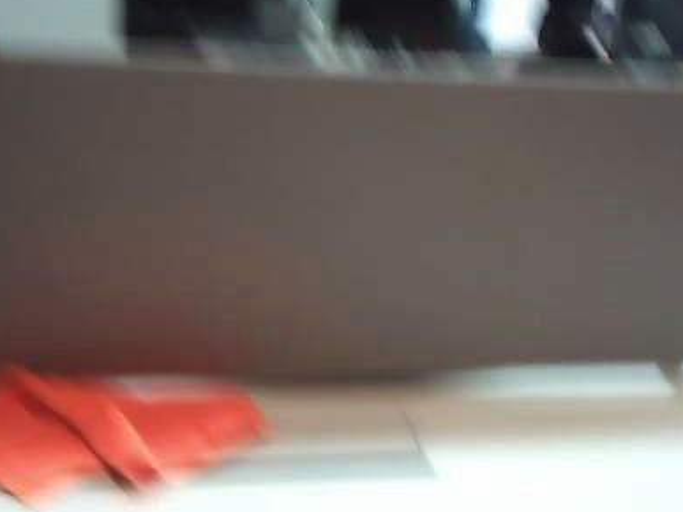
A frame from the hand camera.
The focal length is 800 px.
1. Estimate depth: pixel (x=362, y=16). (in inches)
Looks like 142.8 inches.
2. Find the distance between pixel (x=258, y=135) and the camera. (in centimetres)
Estimated at 68.3 centimetres.
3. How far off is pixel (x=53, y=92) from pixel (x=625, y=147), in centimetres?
Roughly 50.3 centimetres.
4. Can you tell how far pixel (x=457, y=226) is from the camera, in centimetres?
About 75.0 centimetres.
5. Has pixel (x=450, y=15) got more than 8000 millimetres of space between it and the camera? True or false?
False
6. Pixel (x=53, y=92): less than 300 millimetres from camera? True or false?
False
